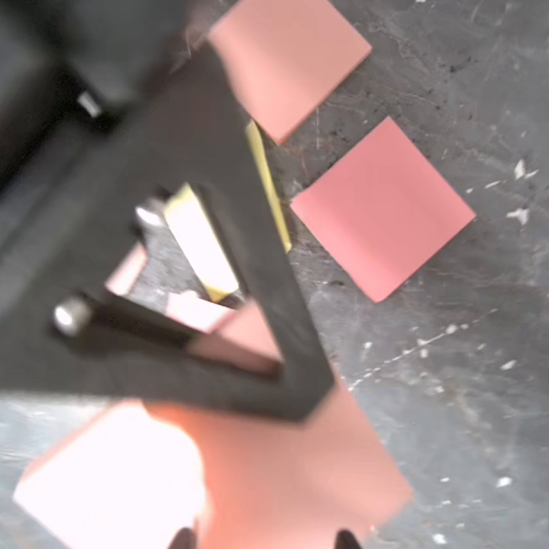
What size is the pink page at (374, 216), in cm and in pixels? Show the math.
Physical span ~ 7.6 cm
Endpoints: (331, 255), (433, 166)
Span in the image = sqrt((433 - 331)**2 + (255 - 166)**2) = 135 px
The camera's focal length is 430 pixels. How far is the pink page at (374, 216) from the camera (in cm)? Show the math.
Distance = focal length * physical span / span in the image = 430 * 7.6 / 135 = 24.2 cm
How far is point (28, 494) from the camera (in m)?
0.095
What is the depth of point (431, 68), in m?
0.256
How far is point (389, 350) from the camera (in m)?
0.255
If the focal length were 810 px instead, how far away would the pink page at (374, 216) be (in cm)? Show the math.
Distance = focal length * physical span / span in the image = 810 * 7.6 / 135 = 45.6 cm
